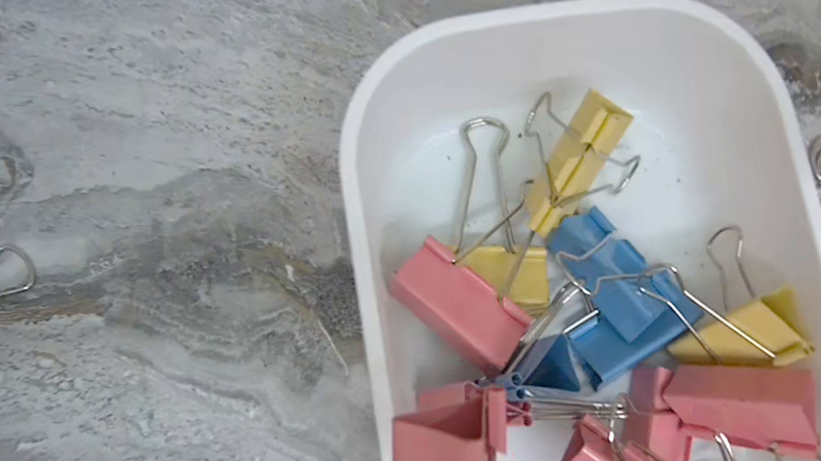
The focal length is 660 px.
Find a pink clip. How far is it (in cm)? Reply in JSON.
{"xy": [481, 324], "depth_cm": 23.5}
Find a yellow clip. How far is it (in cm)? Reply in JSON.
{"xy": [598, 124], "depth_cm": 24.0}
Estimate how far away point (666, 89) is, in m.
0.269
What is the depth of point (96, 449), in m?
0.247
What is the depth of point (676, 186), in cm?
28.6
